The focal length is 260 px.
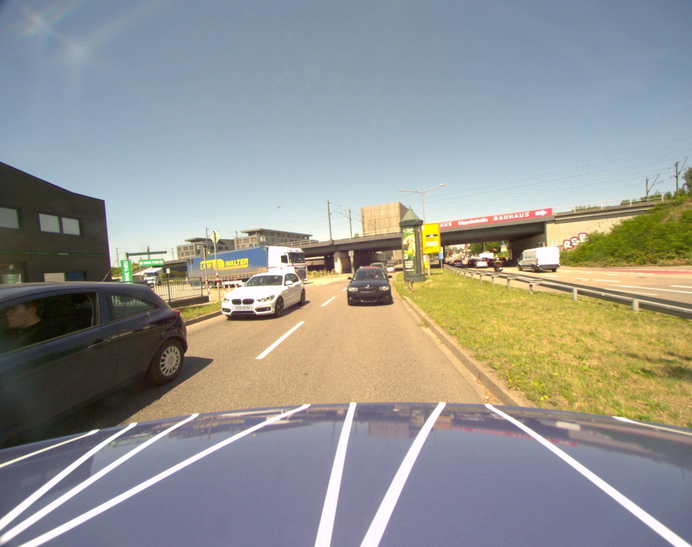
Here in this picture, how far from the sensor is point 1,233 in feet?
44.3

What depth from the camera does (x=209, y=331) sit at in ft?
24.9

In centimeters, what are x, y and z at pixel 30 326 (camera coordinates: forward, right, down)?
(263, -303, 51)

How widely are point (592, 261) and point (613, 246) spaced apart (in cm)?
229

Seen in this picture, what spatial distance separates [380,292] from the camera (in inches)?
392

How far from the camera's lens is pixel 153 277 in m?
59.2

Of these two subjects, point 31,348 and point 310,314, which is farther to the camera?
point 310,314

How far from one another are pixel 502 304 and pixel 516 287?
24.6 ft

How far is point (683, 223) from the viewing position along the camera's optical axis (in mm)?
24279

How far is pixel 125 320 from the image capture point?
3391mm

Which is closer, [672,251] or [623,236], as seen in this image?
[672,251]

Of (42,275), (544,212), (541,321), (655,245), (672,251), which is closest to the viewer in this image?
(541,321)

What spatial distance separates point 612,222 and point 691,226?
8.79 metres

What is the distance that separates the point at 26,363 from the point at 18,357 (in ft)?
0.51

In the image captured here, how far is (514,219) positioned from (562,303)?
114 feet

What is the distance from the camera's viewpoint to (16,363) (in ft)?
8.13

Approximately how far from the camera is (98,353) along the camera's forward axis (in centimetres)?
279

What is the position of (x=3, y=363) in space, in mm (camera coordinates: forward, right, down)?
(2513, -3127, 824)

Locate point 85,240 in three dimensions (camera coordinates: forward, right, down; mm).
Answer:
(17845, -17096, -2168)

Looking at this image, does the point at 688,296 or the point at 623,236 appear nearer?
the point at 688,296

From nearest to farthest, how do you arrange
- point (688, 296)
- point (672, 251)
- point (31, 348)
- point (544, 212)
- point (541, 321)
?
point (31, 348), point (541, 321), point (688, 296), point (672, 251), point (544, 212)

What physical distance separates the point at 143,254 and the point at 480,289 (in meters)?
20.2

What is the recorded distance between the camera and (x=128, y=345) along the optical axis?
10.3ft
